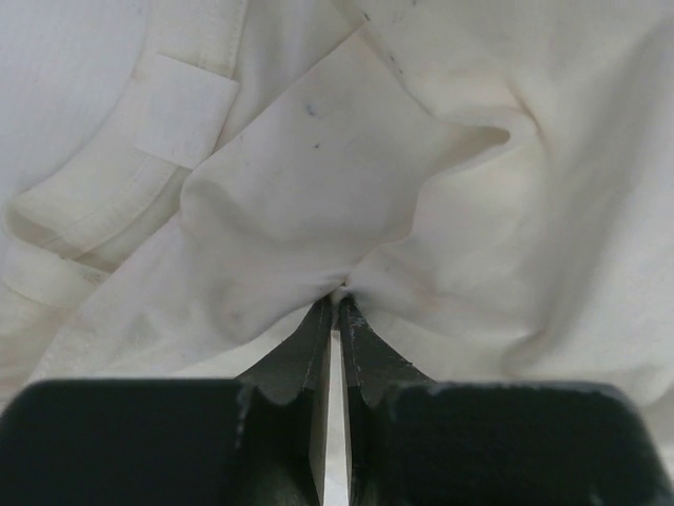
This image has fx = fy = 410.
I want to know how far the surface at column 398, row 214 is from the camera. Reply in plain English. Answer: 13.7 cm.
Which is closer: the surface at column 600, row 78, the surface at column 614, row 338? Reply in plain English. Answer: Pretty sure it's the surface at column 600, row 78.
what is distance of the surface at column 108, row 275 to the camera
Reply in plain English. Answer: It's 14.3 cm away.
